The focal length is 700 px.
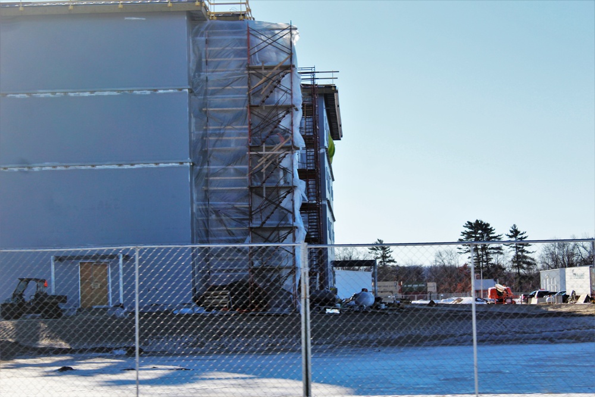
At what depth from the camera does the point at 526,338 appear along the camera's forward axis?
20141 millimetres

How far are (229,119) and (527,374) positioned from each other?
77.4ft

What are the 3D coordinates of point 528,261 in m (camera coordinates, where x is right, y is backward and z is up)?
(4.63, -13.97, -1.27)

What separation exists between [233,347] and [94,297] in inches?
562

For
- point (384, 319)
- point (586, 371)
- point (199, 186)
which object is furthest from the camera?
point (199, 186)

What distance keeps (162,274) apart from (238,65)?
11.0m

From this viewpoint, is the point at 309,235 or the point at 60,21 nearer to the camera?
the point at 60,21

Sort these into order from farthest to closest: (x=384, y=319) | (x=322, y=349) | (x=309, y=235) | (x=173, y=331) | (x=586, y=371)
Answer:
(x=309, y=235)
(x=384, y=319)
(x=173, y=331)
(x=322, y=349)
(x=586, y=371)

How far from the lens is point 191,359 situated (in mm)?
16719

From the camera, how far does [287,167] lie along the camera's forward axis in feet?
111

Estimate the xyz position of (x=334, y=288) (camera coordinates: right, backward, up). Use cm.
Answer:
(245, -4578, -595)

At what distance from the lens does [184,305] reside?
102 feet

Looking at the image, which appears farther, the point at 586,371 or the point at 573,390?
the point at 586,371

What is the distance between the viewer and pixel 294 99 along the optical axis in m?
34.2

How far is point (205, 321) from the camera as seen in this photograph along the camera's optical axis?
84.2 feet

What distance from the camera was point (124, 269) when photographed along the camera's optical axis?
31844mm

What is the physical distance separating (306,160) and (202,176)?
1863cm

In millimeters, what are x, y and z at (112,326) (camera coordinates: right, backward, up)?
(-5922, -22297, -4101)

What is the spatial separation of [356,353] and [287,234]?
16.4 metres

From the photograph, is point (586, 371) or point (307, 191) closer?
point (586, 371)

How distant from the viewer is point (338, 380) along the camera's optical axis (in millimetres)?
12352

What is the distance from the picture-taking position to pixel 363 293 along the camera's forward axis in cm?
3712

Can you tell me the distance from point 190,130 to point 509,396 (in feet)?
82.2
